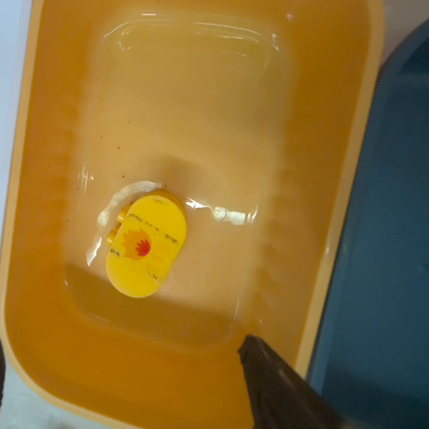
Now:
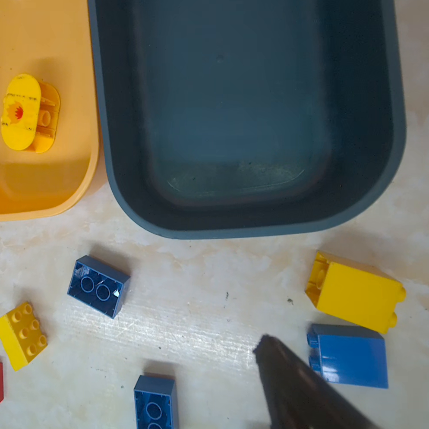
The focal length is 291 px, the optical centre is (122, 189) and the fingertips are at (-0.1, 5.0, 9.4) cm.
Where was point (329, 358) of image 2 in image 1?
out of view
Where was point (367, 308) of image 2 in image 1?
out of view
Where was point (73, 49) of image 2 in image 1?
[224, 166]
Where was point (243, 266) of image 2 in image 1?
out of view
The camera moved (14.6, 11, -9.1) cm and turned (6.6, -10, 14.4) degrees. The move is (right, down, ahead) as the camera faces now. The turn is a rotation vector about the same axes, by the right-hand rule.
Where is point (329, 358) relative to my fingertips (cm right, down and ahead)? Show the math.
Same point in image 1: out of view, so can't triangulate
Estimated depth ≈ 20.2 cm
Right of the camera ≈ 14.4 cm
Down from the camera ≈ 11.0 cm
Offset = (right, down, depth) − fingertips = (14.4, 11.0, 20.2) − (-0.1, 5.0, 9.4) = (14.5, 6.0, 10.8) cm
Would closing now pinch that exact spot? no
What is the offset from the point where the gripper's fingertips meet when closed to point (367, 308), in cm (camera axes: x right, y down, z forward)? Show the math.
Same point in image 1: out of view, so can't triangulate
Estimated depth ≈ 18.1 cm
Right of the camera ≈ 15.3 cm
Down from the camera ≈ 7.0 cm
Offset = (right, down, depth) − fingertips = (15.3, 7.0, 18.1) − (-0.1, 5.0, 9.4) = (15.4, 2.0, 8.7) cm
Would closing now pinch that exact spot? no
